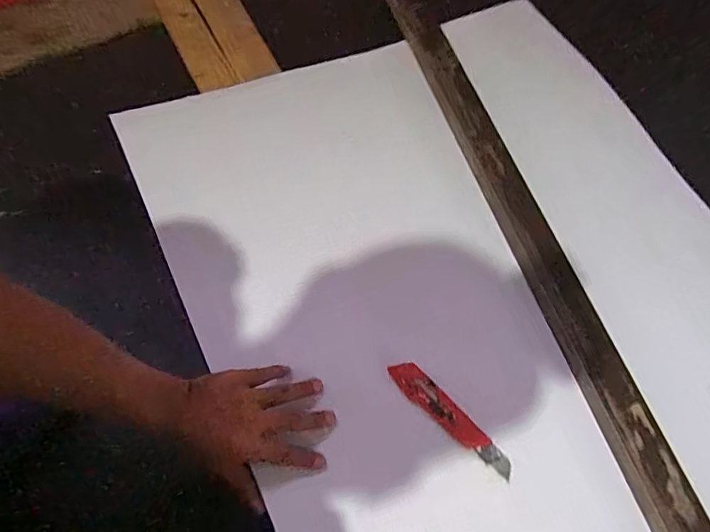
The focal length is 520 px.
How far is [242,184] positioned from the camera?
68.7 cm

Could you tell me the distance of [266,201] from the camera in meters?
0.685

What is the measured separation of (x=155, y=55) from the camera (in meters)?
0.869

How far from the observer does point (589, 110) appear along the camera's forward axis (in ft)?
3.053

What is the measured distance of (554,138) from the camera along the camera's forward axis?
0.967 meters

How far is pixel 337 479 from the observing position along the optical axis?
544 millimetres

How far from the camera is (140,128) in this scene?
0.699 meters

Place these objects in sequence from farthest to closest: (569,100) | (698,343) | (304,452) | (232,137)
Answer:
1. (569,100)
2. (698,343)
3. (232,137)
4. (304,452)

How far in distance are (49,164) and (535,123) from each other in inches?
31.63

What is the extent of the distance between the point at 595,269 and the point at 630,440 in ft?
1.521

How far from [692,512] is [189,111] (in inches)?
29.84

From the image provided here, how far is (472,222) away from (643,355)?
1.623ft

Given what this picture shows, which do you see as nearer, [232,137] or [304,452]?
[304,452]

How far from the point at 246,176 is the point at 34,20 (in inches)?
20.79

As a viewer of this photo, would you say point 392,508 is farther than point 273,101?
No

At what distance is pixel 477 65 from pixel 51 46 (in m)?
0.729

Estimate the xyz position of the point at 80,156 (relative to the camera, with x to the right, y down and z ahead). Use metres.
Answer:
(-0.351, -0.141, 0.679)

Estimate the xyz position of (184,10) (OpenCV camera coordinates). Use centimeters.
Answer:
(-28.0, -41.9, 86.3)

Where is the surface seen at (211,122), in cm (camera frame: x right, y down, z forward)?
(-19.2, -19.4, 70.6)

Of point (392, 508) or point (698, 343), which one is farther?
point (698, 343)

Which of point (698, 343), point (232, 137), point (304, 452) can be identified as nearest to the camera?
point (304, 452)

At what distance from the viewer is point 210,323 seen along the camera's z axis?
64.3 centimetres

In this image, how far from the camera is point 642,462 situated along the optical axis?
544mm
